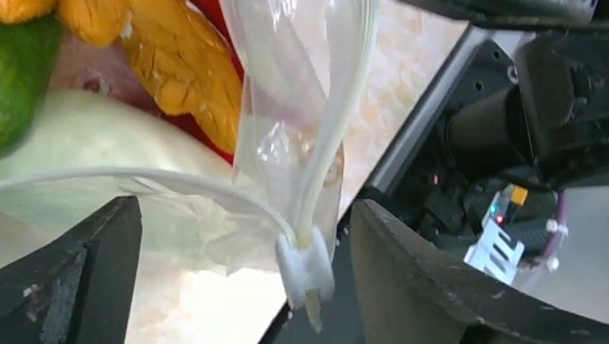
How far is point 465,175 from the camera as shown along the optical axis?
0.41 metres

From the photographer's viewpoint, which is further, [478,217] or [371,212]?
[478,217]

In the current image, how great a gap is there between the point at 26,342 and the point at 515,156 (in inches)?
13.39

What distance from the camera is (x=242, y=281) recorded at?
1.068 feet

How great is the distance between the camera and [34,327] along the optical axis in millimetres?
73

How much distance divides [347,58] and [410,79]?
1.050ft

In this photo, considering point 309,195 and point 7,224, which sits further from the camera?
point 7,224

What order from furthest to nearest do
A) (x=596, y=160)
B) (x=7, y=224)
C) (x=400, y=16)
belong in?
(x=400, y=16) > (x=596, y=160) > (x=7, y=224)

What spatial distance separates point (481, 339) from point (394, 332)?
3.8 cm

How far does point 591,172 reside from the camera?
31.1cm

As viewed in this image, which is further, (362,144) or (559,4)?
(362,144)

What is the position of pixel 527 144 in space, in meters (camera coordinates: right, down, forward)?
(0.134, -0.017, 0.361)

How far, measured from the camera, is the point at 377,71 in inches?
16.27

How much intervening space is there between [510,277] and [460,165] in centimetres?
9.3

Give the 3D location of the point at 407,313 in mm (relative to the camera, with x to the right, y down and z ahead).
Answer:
(17, 23, 98)

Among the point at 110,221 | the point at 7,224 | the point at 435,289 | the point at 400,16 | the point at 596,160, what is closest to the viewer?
the point at 435,289

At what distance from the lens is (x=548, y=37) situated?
1.042 feet

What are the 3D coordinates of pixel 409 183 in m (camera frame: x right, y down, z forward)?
(0.069, 0.007, 0.394)

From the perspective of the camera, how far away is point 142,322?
0.29m

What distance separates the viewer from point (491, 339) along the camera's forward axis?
6.8cm

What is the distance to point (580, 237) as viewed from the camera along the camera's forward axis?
47.9 centimetres

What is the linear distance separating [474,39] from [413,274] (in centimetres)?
40.7
